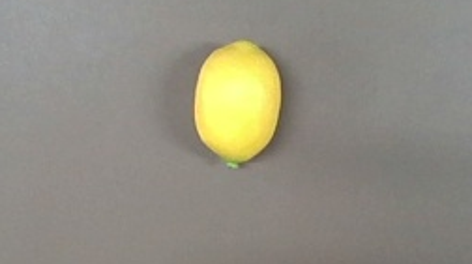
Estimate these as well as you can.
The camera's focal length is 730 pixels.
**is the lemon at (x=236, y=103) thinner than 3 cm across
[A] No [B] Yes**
A

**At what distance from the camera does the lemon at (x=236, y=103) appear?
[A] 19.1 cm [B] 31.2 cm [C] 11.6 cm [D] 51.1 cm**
D

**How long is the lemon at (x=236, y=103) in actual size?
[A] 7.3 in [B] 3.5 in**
B

